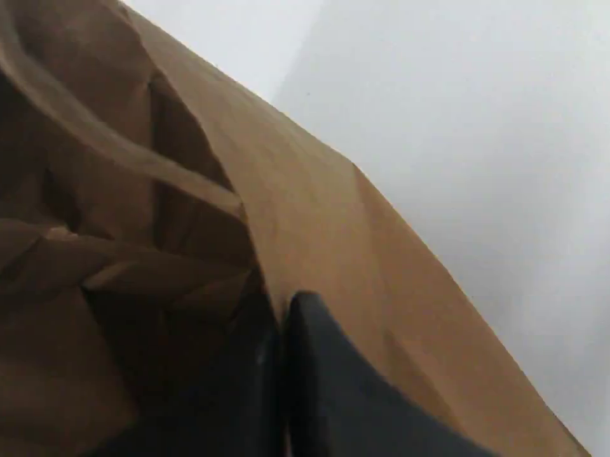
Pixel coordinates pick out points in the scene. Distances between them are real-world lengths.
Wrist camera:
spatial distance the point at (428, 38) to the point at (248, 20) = 170 millimeters
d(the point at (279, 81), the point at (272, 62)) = 20 millimeters
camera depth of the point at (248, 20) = 488 millimeters
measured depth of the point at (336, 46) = 434 millimeters
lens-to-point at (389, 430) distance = 68 millimeters
